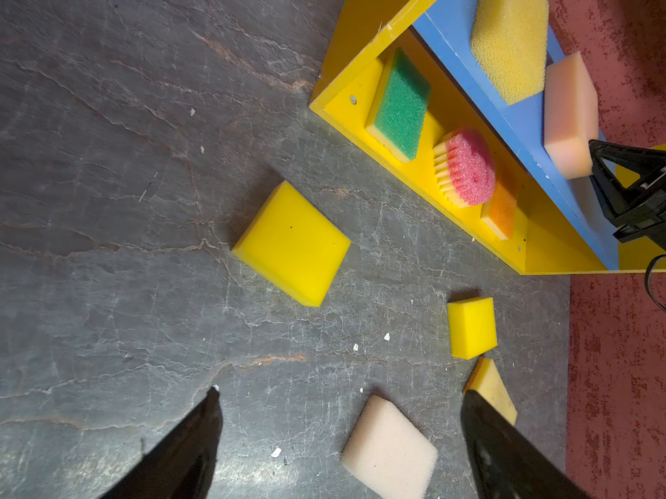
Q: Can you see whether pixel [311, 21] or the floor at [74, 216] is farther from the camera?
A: I think pixel [311, 21].
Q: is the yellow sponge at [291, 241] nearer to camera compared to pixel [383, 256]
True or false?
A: True
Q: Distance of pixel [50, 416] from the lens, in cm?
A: 17.5 centimeters or so.
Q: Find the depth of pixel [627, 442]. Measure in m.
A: It's 0.574 meters away.
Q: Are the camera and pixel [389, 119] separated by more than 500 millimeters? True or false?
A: False
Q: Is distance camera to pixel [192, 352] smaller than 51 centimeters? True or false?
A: True
